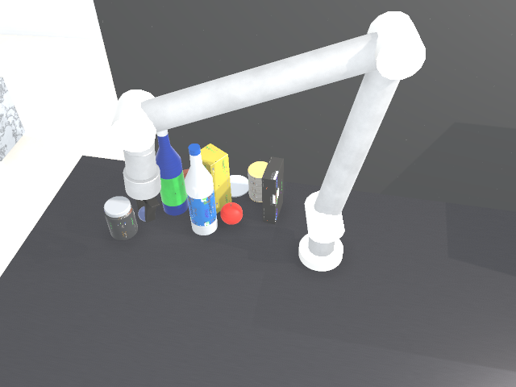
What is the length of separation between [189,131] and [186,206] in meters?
0.554

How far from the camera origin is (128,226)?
1500 millimetres

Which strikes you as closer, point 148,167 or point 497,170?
point 148,167

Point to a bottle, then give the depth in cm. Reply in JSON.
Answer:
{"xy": [171, 176], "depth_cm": 149.1}

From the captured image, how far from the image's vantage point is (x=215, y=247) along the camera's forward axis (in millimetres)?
1508

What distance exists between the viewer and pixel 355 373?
4.044ft

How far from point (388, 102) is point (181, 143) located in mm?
1188

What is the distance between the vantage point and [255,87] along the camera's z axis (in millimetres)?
1054

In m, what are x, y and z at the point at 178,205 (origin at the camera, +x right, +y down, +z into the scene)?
(-0.235, 0.035, 1.574)

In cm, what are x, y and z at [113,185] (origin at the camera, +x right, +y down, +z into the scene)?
(-46.3, -2.4, 169.8)

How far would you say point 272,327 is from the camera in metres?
1.323

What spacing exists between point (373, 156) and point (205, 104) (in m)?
1.047

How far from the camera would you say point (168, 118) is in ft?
3.603

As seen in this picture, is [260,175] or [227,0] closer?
[260,175]

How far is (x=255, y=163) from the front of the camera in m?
1.596

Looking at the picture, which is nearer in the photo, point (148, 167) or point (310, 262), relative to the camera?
point (148, 167)

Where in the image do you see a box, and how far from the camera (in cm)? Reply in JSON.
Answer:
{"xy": [272, 189], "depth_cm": 146.8}

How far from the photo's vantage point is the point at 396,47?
0.979 meters

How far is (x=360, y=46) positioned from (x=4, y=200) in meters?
2.414
